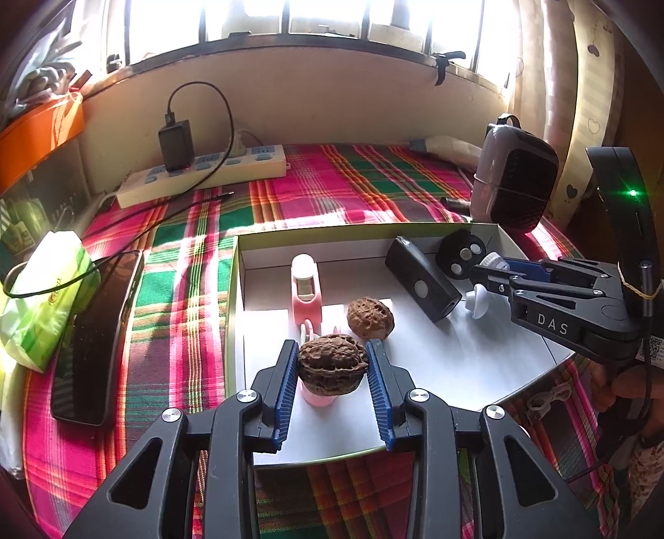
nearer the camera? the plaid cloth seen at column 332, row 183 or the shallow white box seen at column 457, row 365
shallow white box
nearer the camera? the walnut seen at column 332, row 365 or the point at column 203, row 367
walnut seen at column 332, row 365
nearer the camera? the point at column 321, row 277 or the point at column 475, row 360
point at column 475, row 360
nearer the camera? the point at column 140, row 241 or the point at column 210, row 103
point at column 140, row 241
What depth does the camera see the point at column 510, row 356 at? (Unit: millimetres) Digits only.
153
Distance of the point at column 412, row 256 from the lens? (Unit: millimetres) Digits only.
177
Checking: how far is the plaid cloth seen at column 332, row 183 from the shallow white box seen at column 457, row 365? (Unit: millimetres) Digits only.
261
